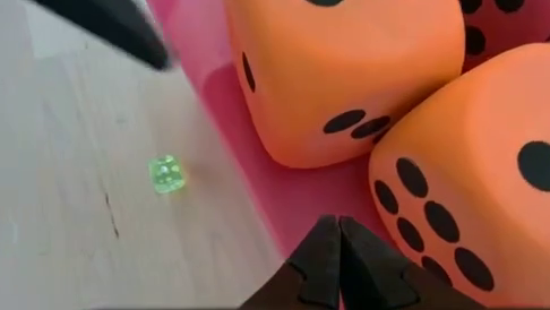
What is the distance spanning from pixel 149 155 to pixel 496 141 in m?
0.154

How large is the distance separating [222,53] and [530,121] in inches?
5.98

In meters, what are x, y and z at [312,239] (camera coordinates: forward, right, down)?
(0.086, 0.009, 0.020)

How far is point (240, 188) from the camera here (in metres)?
0.185

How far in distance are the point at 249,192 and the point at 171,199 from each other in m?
0.038

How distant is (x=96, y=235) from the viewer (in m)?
0.174

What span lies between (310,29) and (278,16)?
0.011 m

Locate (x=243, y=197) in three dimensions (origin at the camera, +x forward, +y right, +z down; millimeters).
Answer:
(183, -15, 21)

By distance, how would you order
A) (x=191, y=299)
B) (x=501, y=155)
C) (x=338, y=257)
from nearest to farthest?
1. (x=338, y=257)
2. (x=501, y=155)
3. (x=191, y=299)

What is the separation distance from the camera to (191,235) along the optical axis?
0.574 ft

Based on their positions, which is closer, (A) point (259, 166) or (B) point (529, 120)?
(B) point (529, 120)

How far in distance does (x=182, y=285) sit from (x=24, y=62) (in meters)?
0.146

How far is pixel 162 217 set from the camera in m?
0.178

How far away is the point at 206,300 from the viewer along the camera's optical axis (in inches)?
6.47

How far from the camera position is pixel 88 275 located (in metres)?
0.167

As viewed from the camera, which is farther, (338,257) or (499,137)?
(499,137)

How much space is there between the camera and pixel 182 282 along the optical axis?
0.548 ft

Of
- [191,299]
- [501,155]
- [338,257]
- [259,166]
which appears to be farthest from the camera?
[259,166]

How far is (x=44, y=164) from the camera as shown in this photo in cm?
18.6

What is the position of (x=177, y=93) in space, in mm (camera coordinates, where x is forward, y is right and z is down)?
(203, -52, -33)

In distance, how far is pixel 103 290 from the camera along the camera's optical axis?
0.540 feet

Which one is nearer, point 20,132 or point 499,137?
point 499,137
